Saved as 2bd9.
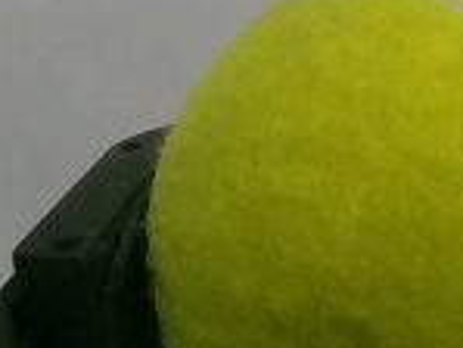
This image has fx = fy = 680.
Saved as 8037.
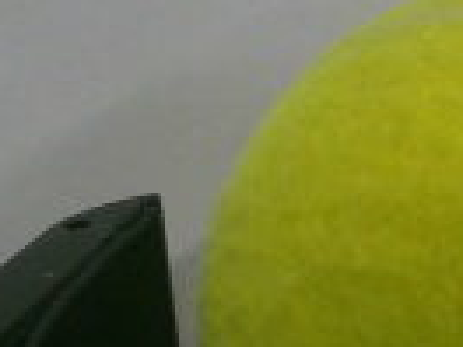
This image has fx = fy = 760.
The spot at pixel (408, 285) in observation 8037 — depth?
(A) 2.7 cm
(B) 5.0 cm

B

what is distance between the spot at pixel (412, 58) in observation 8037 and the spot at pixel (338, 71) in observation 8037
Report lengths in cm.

0.8 cm

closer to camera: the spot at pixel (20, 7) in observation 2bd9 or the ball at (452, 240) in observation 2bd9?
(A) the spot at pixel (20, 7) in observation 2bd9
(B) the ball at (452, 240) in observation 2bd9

B

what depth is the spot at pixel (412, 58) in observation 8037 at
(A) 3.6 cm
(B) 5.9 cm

B

